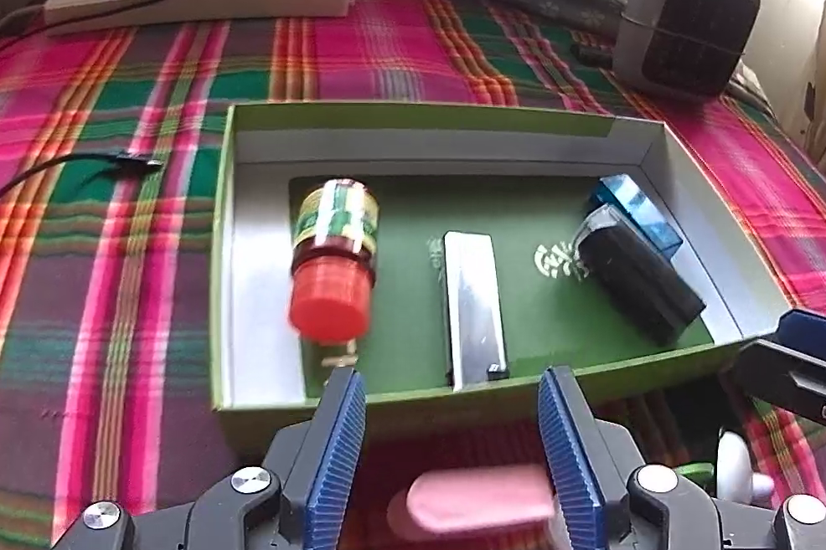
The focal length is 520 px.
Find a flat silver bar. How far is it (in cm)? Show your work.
Position in the image: (475, 311)
Edges: (445, 311), (500, 307)
Span in pixels = √((500 - 445)² + (311 - 307)²) = 55 px
Physical span ≈ 2.1 cm
Depth = focal length × physical span / span in pixels = 520 × 2.1 / 55 = 19.9 cm
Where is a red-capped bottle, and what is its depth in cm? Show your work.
Position in the image: (334, 264)
Edges: (290, 267), (375, 272)
Span in pixels = √((375 - 290)² + (272 - 267)²) = 85 px
Physical span ≈ 2.9 cm
Depth = focal length × physical span / span in pixels = 520 × 2.9 / 85 = 17.7 cm
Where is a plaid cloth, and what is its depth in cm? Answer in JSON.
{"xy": [31, 349], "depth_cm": 14.7}
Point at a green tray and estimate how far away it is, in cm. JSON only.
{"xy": [249, 264], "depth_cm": 19.7}
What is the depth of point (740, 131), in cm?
41.3
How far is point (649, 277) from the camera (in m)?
0.207
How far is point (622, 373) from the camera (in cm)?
16.5
